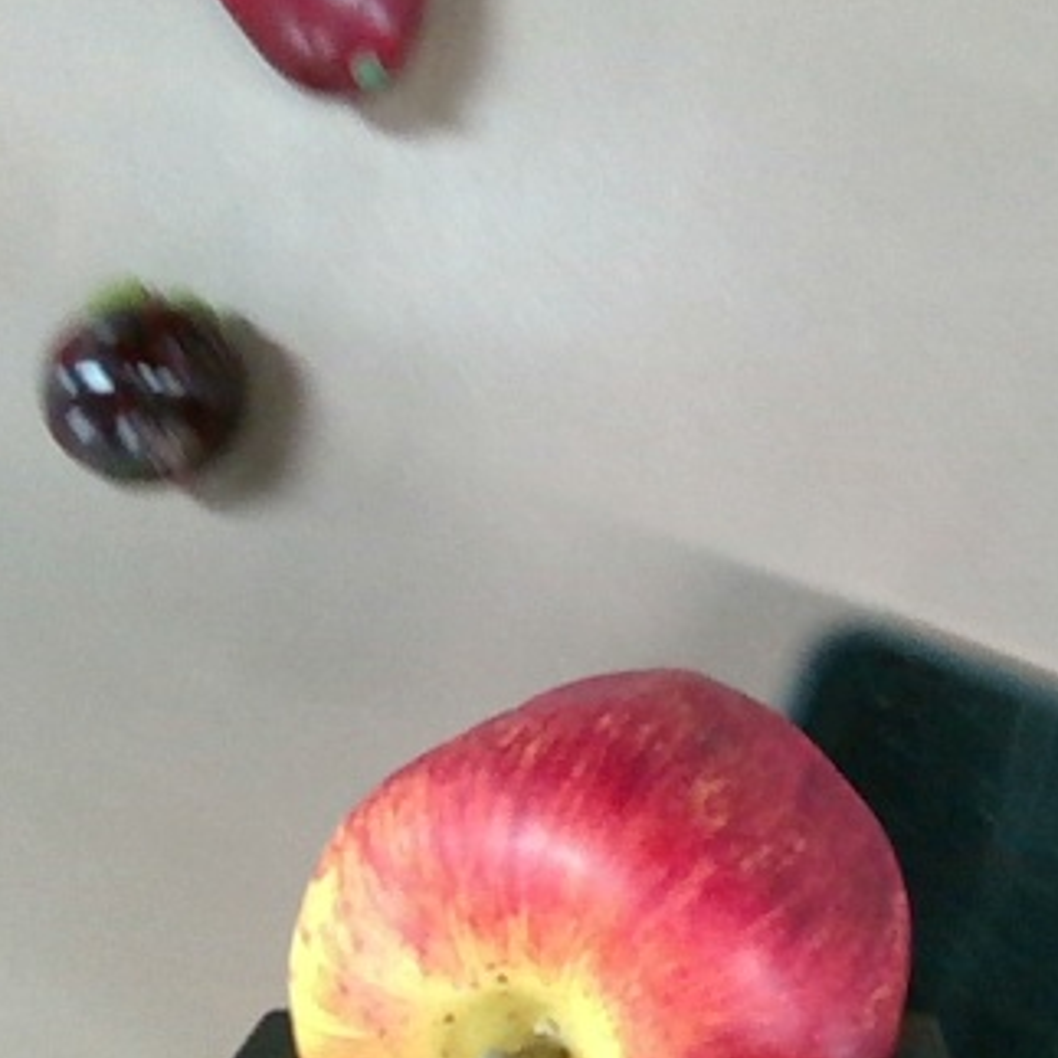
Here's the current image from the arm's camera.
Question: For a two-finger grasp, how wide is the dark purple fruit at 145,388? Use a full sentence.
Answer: The dark purple fruit at 145,388 has a width of 59 mm.

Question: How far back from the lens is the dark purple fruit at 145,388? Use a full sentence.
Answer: The distance from the camera to the dark purple fruit at 145,388 is 379 mm.

